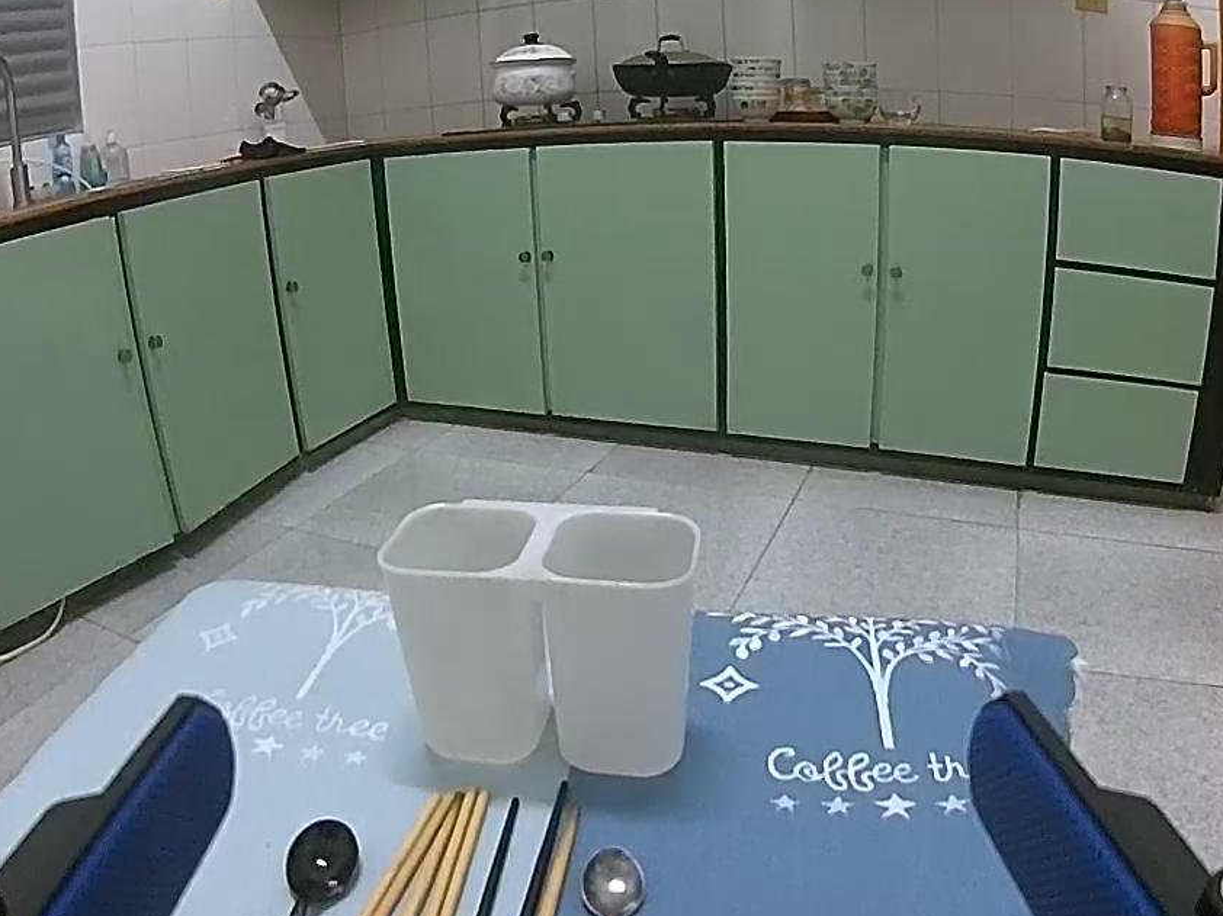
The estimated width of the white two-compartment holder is 14.3 cm.
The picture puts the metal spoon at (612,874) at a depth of 37.3 cm.
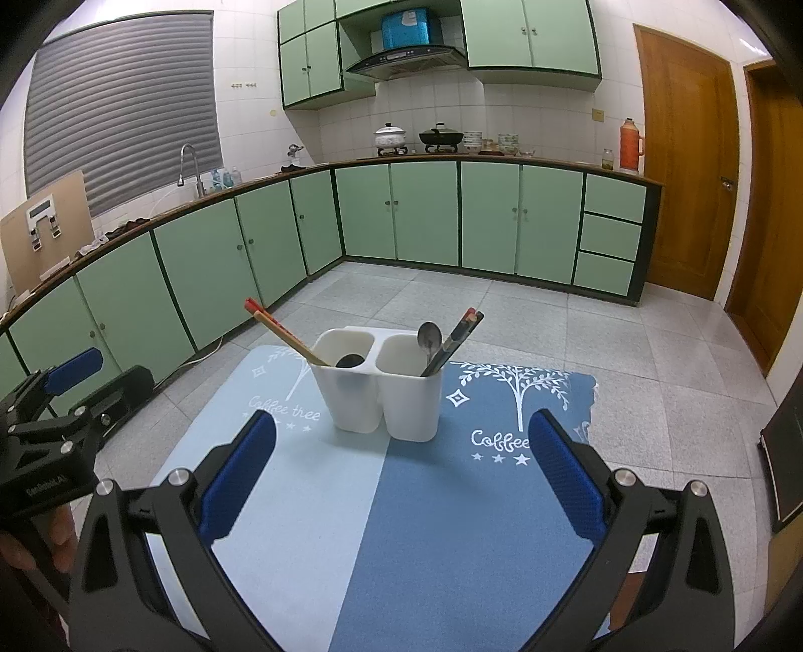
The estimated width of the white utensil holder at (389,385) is 14.3 cm.
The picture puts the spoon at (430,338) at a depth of 34.4 cm.
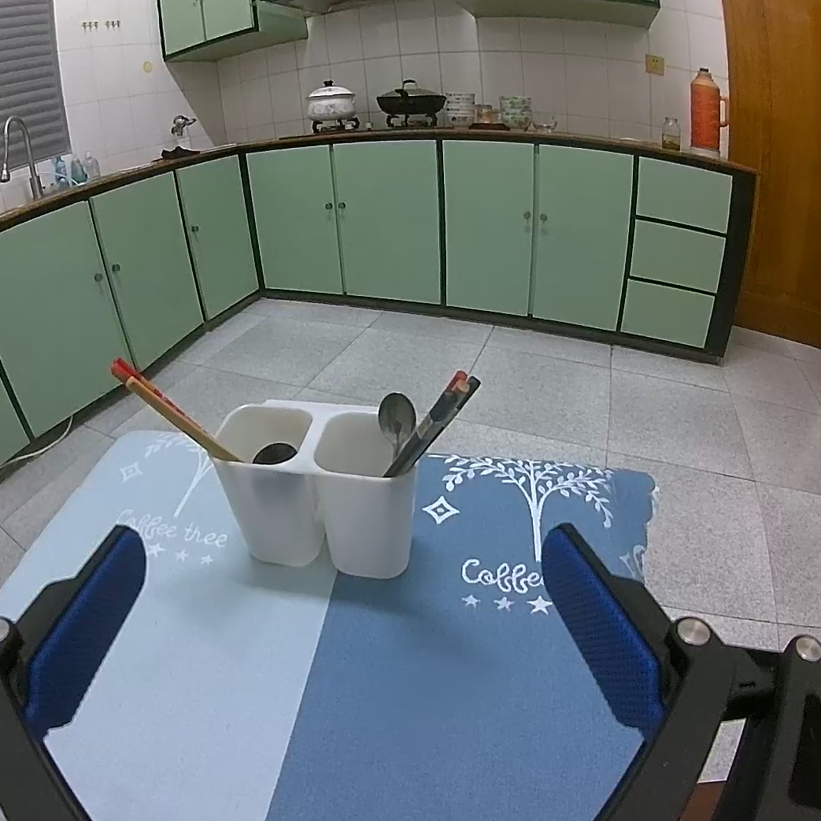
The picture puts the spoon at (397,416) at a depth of 35.0 cm.
